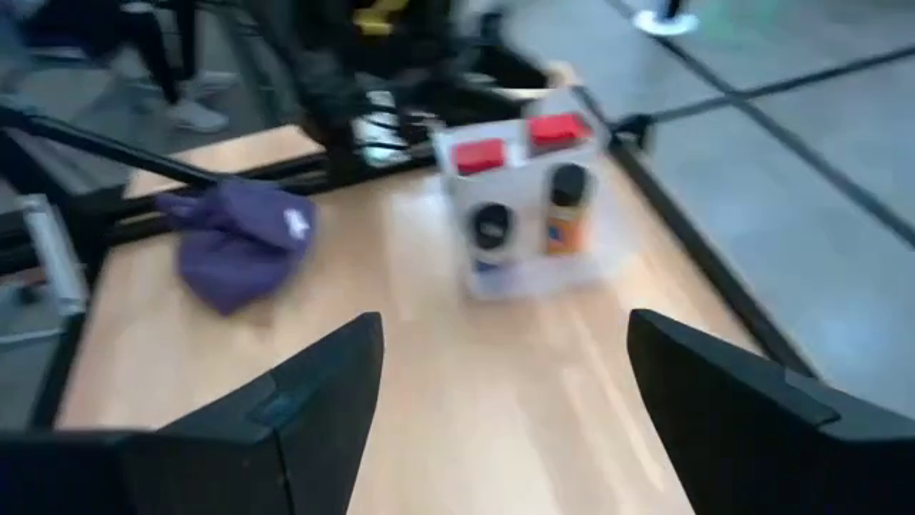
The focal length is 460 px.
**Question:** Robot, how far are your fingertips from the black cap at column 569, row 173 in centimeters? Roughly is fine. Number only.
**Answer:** 41

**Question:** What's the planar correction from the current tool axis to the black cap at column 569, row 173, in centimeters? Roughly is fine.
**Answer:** right: 11, down: 4

